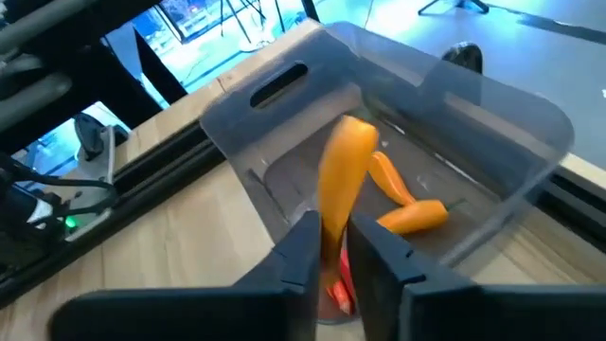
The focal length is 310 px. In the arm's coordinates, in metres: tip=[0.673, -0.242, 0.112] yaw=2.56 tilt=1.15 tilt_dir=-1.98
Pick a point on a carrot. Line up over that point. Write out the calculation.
Carrot: at (343, 180)
Where the gripper would land: (339, 224)
Error right in the picture ≈ 0.007 m
Error up in the picture ≈ 0.001 m
Picture right, in the arm's axes = (cos(yaw), sin(yaw)) = (cos(2.56), sin(2.56)) = (-0.836, 0.549)
Picture up, in the arm's axes = (-sin(yaw), cos(yaw)) = (-0.549, -0.836)
Move = error right × picture right + error up × picture up = 0.007 × (-0.836, 0.549) + 0.001 × (-0.549, -0.836) = (-0.006, 0.003) m
Target = tip + move = (0.673, -0.242) + (-0.006, 0.003) = (0.667, -0.239) m
Length of the move = √((-0.006)² + 0.003²) = 0.007 m
Lined up before moving (within 0.02 m)? 0.007 < 0.02, so yes
